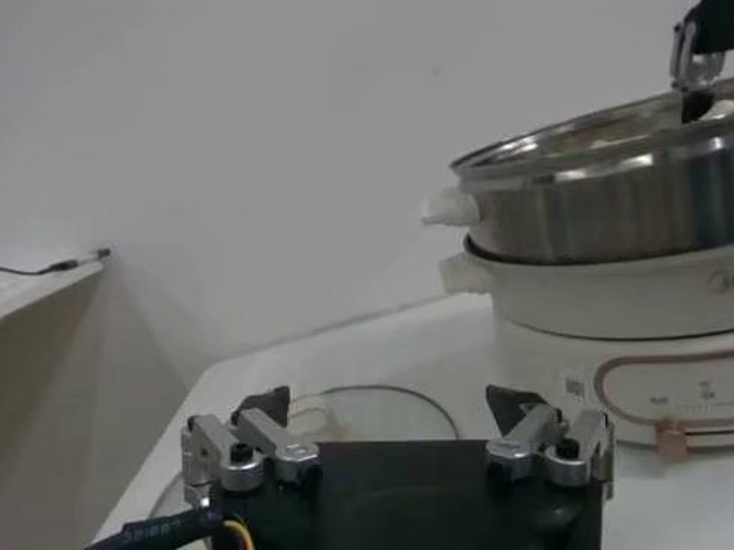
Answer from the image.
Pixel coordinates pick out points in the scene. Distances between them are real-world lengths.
How far is the point at (592, 335) located from the point at (520, 236)? A rough figure will do.
=> ~8 cm
Depth reading at the point at (613, 250)? A rough figure will do.
=> ~29 cm
How far off is the point at (520, 236) from whoever took this picture? A rough figure will do.
=> ~34 cm
Can you estimate how far the point at (223, 214) is from the point at (613, 250)? A rough figure will do.
=> ~58 cm
Which is nearer in depth, the point at (592, 335) or the point at (223, 214)?
=> the point at (592, 335)
dist the point at (51, 375) to the point at (162, 121)? A rough figure will do.
=> ~47 cm
